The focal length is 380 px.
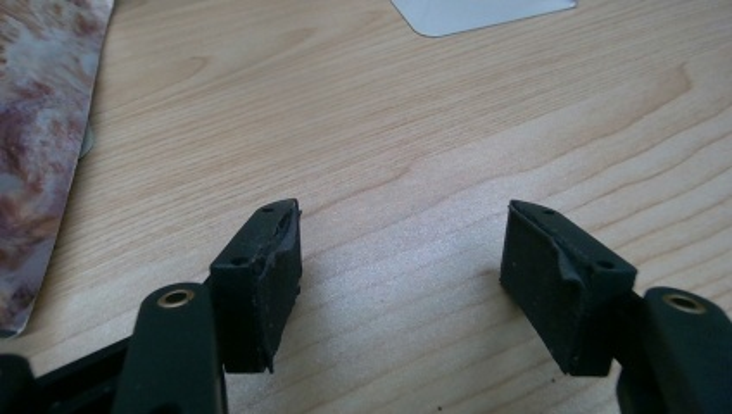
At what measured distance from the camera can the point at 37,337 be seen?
9.7 cm

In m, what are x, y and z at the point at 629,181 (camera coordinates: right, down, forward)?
(0.088, -0.009, 0.125)

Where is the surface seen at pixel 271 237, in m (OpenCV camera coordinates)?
(-0.019, 0.006, 0.075)

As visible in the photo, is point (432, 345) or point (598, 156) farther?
point (598, 156)

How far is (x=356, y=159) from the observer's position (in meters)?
0.130

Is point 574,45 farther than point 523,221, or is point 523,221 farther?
point 574,45

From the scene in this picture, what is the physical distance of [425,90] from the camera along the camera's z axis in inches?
5.94

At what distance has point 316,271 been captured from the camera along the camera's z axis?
10.7 centimetres

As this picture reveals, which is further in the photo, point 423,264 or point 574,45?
point 574,45

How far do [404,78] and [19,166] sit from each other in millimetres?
132

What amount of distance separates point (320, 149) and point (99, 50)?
0.113 metres

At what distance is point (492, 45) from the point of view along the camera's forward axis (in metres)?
0.168

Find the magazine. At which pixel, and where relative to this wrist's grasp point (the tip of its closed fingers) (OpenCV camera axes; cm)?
(38, 130), offset (-11.3, -3.2, 0.4)

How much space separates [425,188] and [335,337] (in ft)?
0.181

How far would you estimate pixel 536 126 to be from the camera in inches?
5.50

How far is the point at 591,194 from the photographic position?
0.122m

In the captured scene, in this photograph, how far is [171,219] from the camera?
11.7 centimetres

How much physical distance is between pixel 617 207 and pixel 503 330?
59 mm
